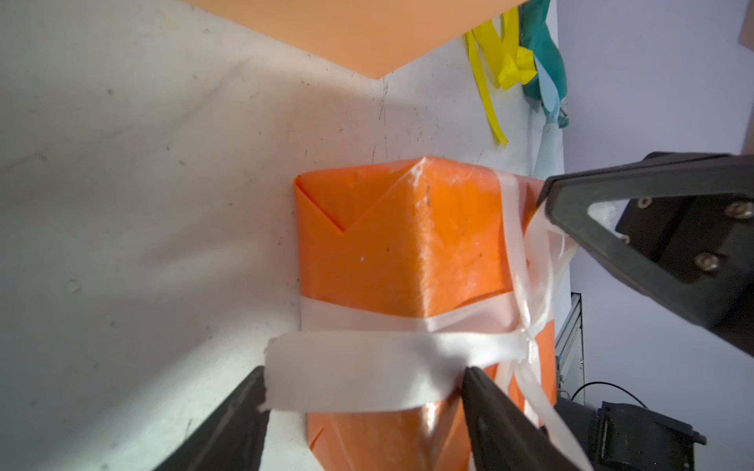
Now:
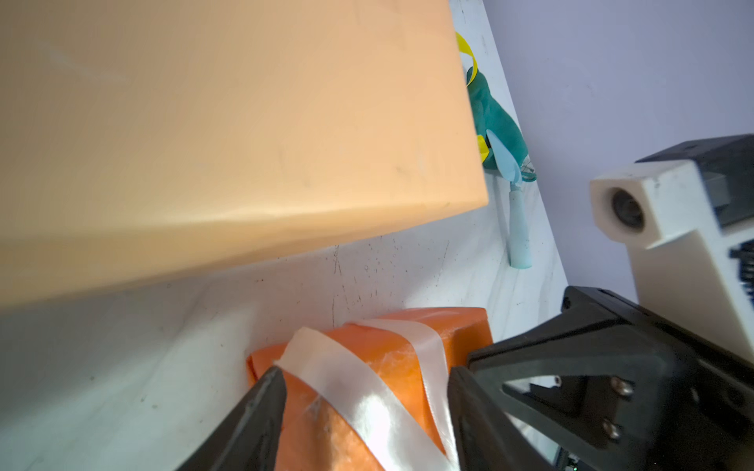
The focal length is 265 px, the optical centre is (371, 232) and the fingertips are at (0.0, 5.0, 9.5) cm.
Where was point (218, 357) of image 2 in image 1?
[254, 144]
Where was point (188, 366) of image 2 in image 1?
[221, 136]
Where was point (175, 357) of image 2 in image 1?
[208, 118]
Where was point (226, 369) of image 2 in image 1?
[262, 161]
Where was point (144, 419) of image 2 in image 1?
[168, 169]
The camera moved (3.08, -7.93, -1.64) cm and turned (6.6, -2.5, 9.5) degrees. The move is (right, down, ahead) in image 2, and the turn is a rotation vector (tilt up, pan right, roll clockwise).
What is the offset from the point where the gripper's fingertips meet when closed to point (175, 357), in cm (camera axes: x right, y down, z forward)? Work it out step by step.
Match in image 1: (208, 118)
Lens distortion: small
With the camera's turn undone = (208, 118) rotated by (-6.6, 2.5, -9.5) degrees = (216, 180)
Disparity in y = 180 - 357 = -177 px
Pixels from centre = 180 - 232 = -52 px
Depth = (focal length * move down - pixels from centre * move ahead) / disparity = (265 * (-7.93) - (-52) * (-1.64)) / (-177) = (-2101.45 - 85.28) / (-177) = -2186.73 / (-177) = 12.4 cm
Right of the camera ≈ -9.2 cm
Down from the camera ≈ 5.5 cm
From the fingertips = (right, down, depth) - fingertips = (-9.2, 5.5, 12.4) - (0.0, 5.0, 9.5) = (-9.2, 0.5, 2.9) cm
Would the fingertips close on that exact spot? no
